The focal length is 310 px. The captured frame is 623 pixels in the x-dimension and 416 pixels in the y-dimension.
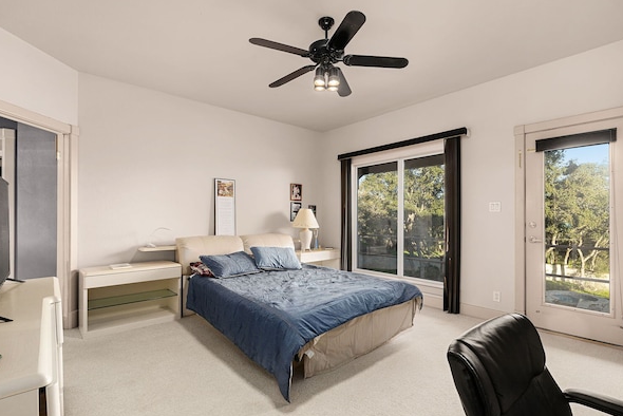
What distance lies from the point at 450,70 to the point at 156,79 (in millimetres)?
3290

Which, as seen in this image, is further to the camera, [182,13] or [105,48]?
[105,48]

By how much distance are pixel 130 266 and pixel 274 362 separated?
2.25m

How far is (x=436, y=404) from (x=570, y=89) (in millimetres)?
3205

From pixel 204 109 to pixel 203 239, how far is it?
1819 millimetres

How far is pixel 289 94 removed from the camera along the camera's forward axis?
408 centimetres

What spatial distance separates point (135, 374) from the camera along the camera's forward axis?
2.42m

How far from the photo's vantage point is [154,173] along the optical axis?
13.1 ft

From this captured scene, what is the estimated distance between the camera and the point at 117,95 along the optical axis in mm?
3762

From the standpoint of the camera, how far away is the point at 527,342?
1162 millimetres

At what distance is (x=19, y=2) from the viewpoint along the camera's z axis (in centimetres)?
238

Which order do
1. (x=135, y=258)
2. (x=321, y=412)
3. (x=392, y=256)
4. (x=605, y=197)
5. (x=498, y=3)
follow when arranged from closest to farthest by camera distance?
(x=321, y=412), (x=498, y=3), (x=605, y=197), (x=135, y=258), (x=392, y=256)

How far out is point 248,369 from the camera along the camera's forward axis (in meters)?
2.52

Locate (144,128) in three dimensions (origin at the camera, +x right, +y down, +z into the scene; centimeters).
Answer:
(-207, -98, 394)

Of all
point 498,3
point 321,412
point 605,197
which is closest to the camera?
point 321,412

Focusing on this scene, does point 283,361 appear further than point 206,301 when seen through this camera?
No

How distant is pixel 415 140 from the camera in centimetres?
433

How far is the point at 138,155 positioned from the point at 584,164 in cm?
485

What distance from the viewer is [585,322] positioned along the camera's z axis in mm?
2971

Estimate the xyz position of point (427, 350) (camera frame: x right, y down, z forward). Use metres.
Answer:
(1.06, 1.30, 2.83)

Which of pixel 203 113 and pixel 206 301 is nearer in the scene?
pixel 206 301

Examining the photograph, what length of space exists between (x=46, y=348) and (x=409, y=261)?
4225 mm

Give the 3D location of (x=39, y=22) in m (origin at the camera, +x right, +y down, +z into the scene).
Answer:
(-2.21, -1.51, 2.63)
